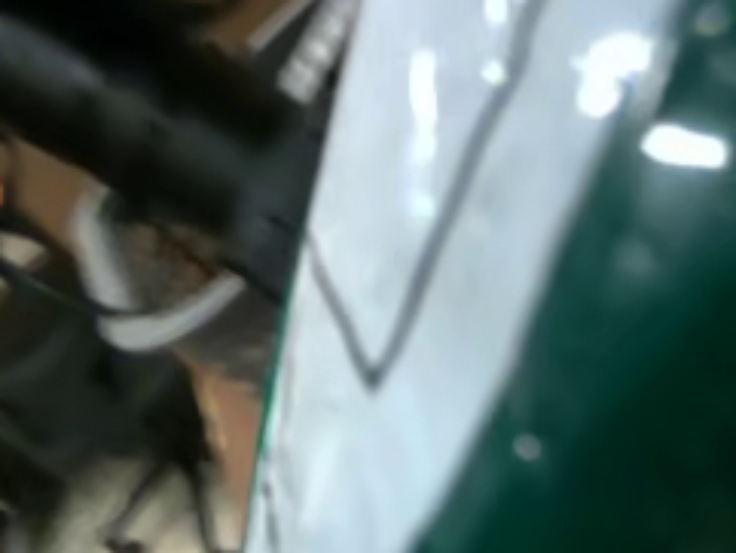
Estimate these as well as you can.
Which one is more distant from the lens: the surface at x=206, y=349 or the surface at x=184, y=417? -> The surface at x=184, y=417
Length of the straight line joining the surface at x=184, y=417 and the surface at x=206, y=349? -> Approx. 1.78 m
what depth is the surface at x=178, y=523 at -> Approx. 2.18 m
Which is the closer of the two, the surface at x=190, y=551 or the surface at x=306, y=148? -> The surface at x=306, y=148
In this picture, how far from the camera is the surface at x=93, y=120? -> Approx. 0.29 m
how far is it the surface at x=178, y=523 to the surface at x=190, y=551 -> Approx. 0.10 m
